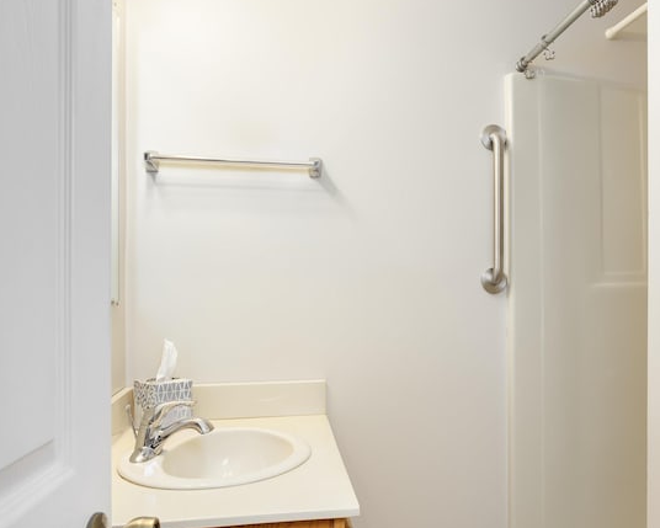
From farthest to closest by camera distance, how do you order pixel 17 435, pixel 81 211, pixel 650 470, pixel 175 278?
pixel 175 278
pixel 650 470
pixel 81 211
pixel 17 435

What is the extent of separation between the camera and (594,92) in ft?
4.87

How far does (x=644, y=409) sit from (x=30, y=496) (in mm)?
1756

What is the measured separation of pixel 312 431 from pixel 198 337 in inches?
16.9

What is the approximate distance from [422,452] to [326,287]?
613 mm

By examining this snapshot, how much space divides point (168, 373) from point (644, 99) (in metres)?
1.78

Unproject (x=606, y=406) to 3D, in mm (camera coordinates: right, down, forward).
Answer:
(928, 480, 1447)

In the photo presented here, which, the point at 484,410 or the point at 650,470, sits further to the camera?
the point at 484,410

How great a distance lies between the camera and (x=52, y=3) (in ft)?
1.32

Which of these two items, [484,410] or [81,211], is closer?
[81,211]

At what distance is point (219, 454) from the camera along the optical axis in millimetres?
1162

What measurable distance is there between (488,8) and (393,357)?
46.8 inches

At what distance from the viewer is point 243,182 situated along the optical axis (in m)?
1.35

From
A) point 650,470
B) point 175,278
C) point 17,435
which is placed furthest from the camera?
point 175,278

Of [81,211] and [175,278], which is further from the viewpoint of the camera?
[175,278]

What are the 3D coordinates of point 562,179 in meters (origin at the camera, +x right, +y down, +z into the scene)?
(0.77, -0.28, 1.45)

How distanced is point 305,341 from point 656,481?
2.94ft

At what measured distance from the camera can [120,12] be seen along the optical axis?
50.7 inches

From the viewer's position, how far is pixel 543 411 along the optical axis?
1.41 meters

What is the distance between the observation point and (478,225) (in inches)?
57.0

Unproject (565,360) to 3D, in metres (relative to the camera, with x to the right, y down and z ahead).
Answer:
(0.78, 0.32, 1.43)

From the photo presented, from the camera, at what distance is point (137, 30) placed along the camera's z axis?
4.33 ft

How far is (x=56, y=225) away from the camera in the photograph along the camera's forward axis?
0.40m
